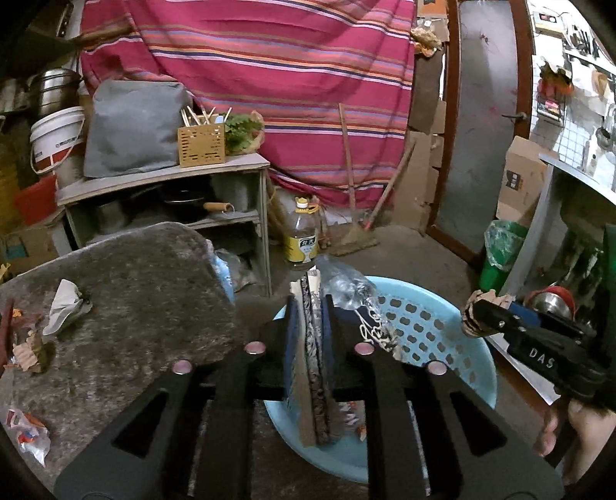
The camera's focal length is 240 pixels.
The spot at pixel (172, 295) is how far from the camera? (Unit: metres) 0.258 m.
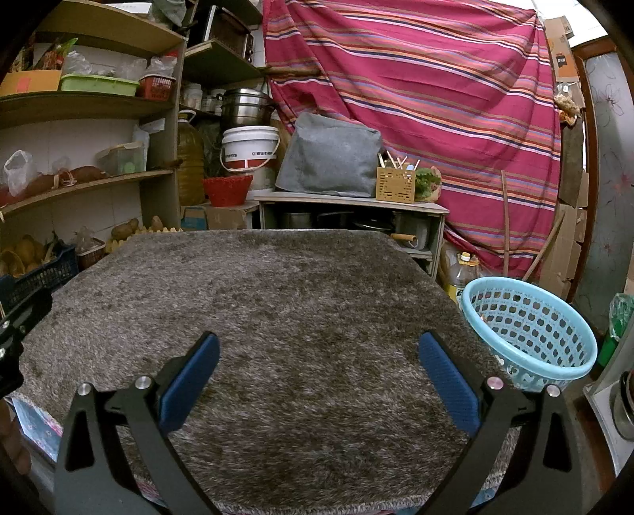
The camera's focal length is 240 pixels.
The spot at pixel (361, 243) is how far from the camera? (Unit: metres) 0.538 m.
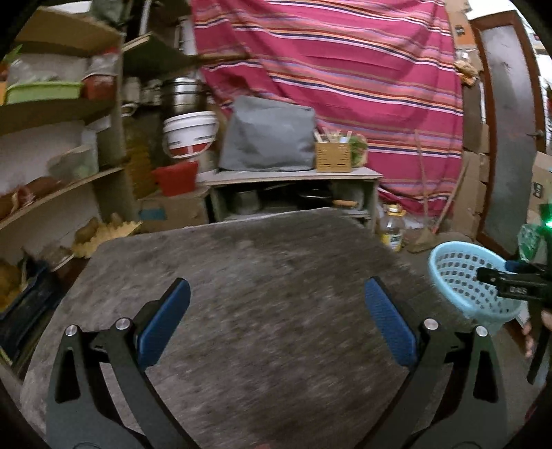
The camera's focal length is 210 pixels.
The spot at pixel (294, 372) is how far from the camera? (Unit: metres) 0.193 m.
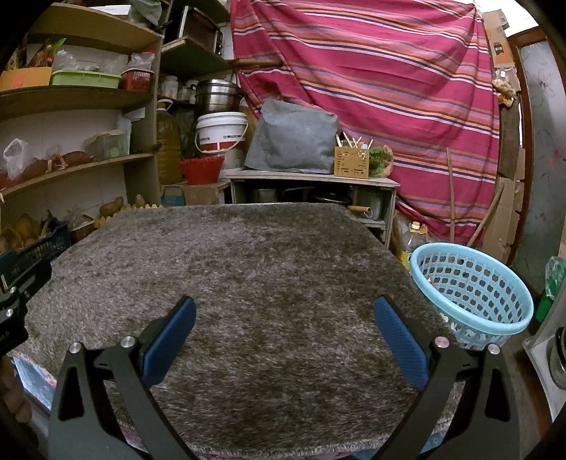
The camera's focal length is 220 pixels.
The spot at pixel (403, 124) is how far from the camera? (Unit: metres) 1.043 m.
